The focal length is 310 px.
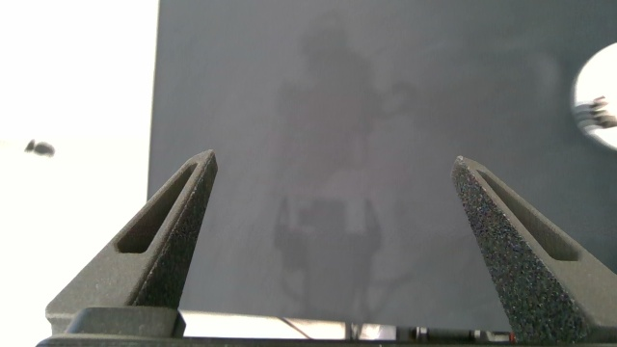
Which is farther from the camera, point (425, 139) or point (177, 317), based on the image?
point (425, 139)

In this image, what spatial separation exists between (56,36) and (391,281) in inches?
22.22

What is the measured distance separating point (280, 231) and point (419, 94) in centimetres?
24.7

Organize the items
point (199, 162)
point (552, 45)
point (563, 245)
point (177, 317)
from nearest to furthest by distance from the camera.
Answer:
1. point (177, 317)
2. point (563, 245)
3. point (199, 162)
4. point (552, 45)

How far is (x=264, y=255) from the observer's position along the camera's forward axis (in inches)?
15.75

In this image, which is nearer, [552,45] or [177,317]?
[177,317]

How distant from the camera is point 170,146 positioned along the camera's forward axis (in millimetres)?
415

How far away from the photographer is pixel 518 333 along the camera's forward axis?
0.086 meters

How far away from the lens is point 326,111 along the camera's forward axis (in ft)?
1.313

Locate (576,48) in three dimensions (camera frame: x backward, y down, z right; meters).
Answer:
(-0.377, -0.151, 0.327)

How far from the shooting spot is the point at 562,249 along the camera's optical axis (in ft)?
0.269

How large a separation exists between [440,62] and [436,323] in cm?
32.3

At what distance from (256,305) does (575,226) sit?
39.9 centimetres

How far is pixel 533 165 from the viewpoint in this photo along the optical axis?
0.377 m

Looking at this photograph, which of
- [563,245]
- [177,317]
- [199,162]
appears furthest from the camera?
[199,162]

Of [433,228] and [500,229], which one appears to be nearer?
[500,229]

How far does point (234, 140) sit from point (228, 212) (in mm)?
94

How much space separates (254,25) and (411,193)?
0.977 ft

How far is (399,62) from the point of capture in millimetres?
394

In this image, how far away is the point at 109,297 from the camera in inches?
2.54

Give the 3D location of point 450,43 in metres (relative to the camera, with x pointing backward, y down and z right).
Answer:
(-0.390, -0.162, 0.179)

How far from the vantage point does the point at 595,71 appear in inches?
14.49

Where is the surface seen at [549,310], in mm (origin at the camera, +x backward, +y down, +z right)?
(-73, 33, 57)
